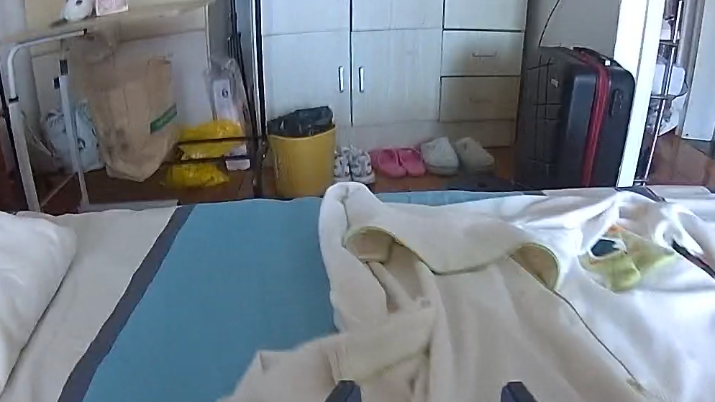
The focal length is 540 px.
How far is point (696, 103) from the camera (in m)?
2.798
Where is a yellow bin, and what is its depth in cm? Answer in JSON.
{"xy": [303, 160], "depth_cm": 166.1}
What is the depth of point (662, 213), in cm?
63.8
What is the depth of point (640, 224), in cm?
64.8
